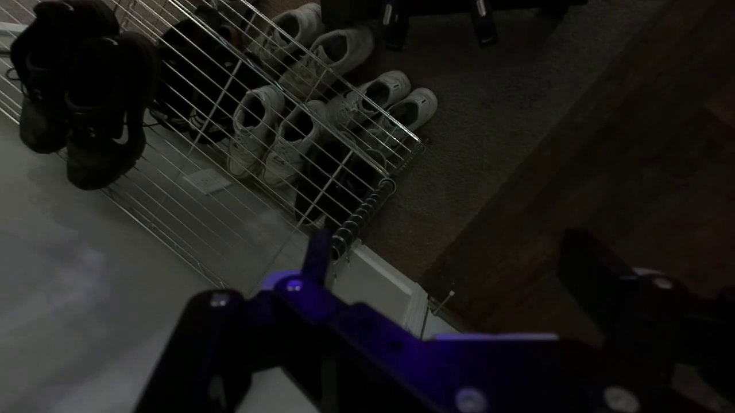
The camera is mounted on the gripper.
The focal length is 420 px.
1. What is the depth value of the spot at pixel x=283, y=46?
around 114.8 cm
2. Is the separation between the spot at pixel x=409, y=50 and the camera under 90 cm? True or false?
false
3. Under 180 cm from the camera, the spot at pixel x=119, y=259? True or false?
true
